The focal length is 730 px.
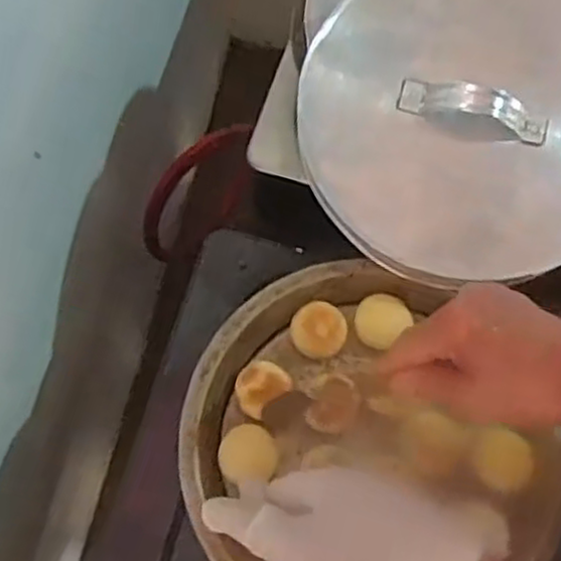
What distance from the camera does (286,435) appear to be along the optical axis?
530 millimetres

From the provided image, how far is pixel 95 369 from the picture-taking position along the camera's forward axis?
1079 millimetres

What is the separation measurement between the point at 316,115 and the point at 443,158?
0.097 metres

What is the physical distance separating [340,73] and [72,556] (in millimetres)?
806

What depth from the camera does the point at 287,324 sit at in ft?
1.825

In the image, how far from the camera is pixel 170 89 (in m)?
1.169

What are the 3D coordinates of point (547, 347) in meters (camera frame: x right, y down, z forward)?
(0.136, 0.034, 0.367)

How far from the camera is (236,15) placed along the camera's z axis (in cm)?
113.7

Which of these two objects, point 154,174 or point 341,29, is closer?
point 341,29

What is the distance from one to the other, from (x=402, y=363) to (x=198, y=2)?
0.848 metres

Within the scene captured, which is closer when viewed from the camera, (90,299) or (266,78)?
(90,299)

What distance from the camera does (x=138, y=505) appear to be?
1146mm

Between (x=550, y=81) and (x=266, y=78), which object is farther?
(x=266, y=78)

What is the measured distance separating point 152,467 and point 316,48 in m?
0.822

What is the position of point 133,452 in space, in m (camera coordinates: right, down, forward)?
(-0.238, 0.280, 1.176)

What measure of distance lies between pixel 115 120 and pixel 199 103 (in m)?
0.412

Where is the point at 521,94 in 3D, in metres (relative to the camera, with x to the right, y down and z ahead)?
(0.181, -0.139, 0.551)

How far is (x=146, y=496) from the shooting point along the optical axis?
3.794 ft

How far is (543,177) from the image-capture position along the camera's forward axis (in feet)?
1.748

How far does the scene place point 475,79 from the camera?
0.549 metres

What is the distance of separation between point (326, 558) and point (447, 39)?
0.381 m

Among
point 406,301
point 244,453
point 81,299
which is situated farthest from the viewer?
point 81,299

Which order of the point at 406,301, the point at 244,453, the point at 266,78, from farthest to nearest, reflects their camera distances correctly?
the point at 266,78 > the point at 406,301 > the point at 244,453
